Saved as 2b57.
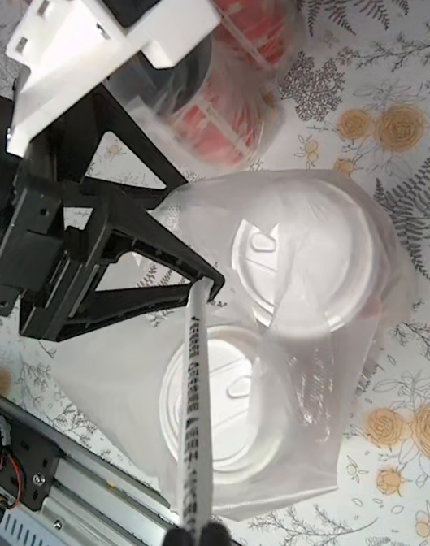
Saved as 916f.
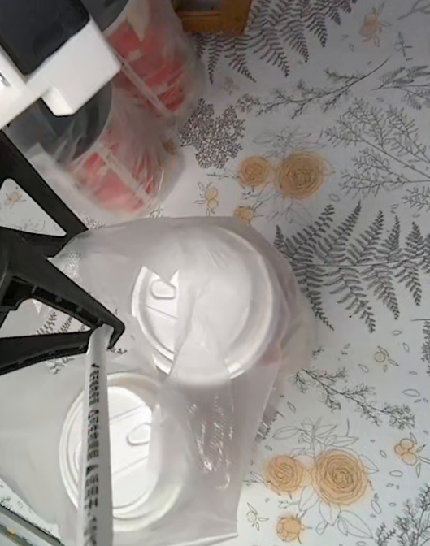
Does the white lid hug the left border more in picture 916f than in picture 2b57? yes
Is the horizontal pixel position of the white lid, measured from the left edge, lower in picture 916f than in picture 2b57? yes
